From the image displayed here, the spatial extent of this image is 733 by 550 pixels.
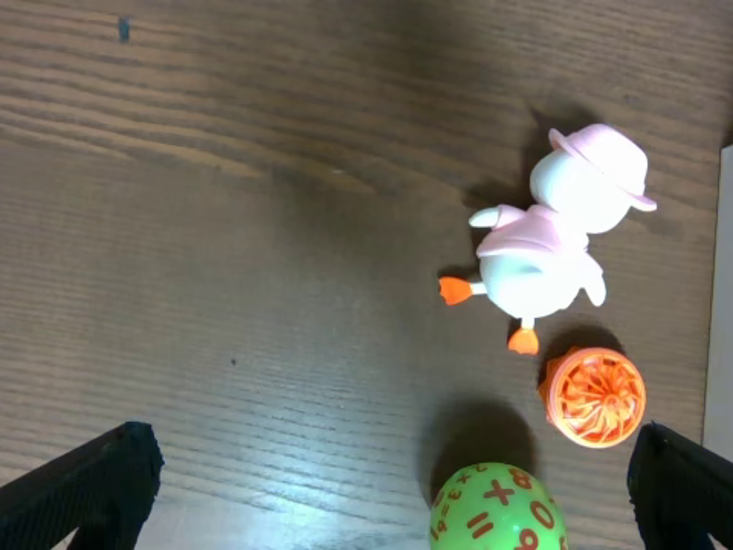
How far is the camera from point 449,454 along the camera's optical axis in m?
0.274

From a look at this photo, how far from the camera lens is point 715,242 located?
0.932ft

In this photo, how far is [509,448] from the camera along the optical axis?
0.275 m

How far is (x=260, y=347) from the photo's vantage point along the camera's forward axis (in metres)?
0.276

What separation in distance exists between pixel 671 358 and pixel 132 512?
0.950ft

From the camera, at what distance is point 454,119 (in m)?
0.285

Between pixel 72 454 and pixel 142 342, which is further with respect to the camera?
pixel 142 342

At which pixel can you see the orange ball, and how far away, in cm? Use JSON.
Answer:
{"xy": [594, 396], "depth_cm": 25.2}

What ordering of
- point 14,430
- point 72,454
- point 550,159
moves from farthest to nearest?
1. point 14,430
2. point 550,159
3. point 72,454

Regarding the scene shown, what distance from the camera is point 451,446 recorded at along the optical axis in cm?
27.5

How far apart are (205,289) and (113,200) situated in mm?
71

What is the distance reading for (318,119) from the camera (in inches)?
11.15

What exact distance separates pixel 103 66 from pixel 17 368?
17.3 centimetres

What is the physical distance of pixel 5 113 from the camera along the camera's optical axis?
11.02 inches

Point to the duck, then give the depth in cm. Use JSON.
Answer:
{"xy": [552, 243], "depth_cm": 23.4}

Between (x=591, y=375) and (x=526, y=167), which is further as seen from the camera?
(x=526, y=167)

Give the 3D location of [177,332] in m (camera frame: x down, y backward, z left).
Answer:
(0.031, -0.275, 0.103)

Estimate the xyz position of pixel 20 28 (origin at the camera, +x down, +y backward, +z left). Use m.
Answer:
(-0.138, -0.283, 0.194)

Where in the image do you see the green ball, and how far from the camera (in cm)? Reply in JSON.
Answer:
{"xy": [498, 512], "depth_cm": 21.6}

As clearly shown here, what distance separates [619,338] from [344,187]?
18.0cm
